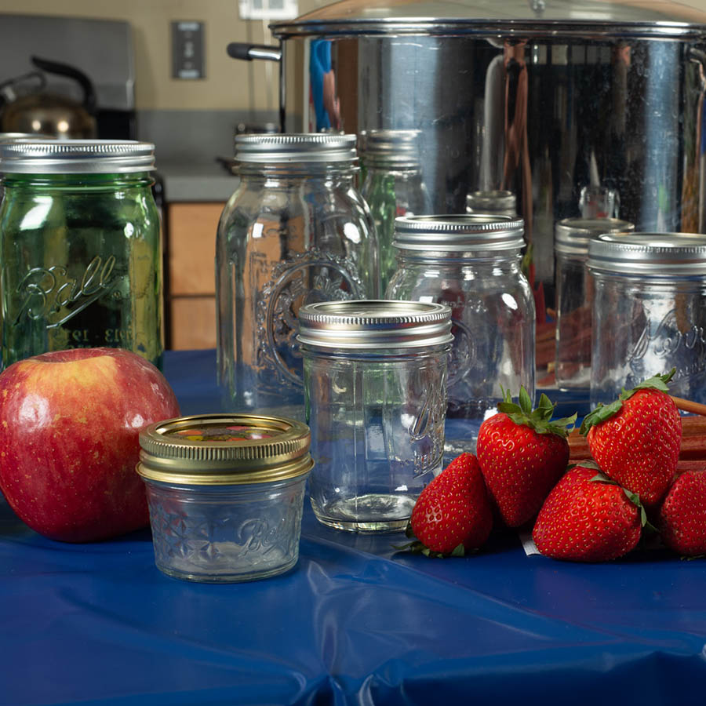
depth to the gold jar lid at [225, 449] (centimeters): 74.4
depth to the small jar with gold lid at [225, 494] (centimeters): 74.6
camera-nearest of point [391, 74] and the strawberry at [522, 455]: strawberry at [522, 455]
